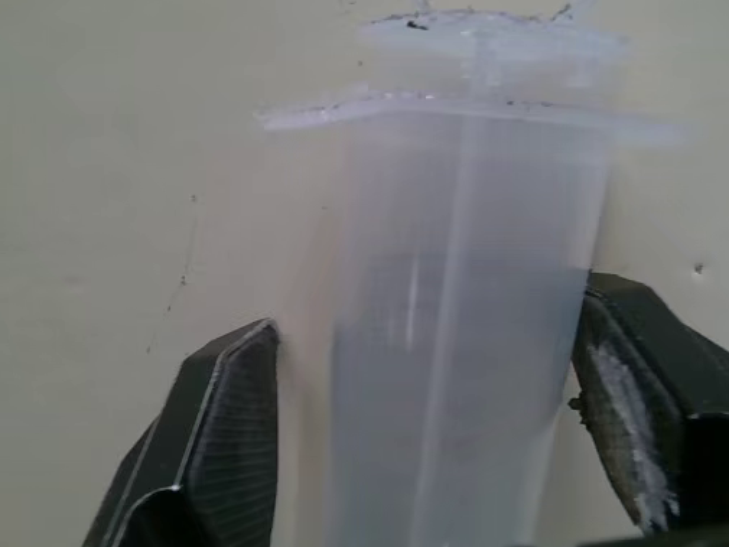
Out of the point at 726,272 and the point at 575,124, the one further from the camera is the point at 726,272.
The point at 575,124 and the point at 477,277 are 2.4 cm apart.
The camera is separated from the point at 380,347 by 8.1 cm.
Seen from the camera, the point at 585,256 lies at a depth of 8.2 cm.
